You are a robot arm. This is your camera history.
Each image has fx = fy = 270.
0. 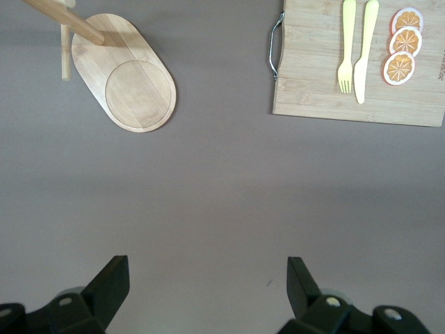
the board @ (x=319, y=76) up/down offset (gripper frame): 20.2 centimeters up
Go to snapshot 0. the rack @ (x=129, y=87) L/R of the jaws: left
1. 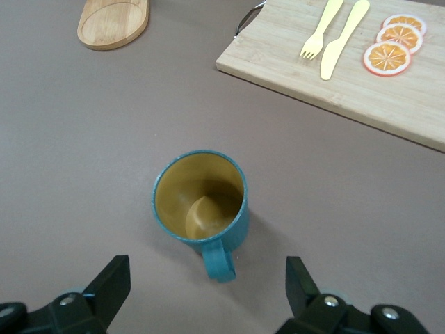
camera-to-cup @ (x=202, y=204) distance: 32.5 centimeters
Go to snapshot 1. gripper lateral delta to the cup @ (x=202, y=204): 1.6 centimeters left
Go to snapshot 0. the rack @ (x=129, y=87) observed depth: 48.6 centimeters
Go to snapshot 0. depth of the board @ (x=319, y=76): 48.9 centimeters
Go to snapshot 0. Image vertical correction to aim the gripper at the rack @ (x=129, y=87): up
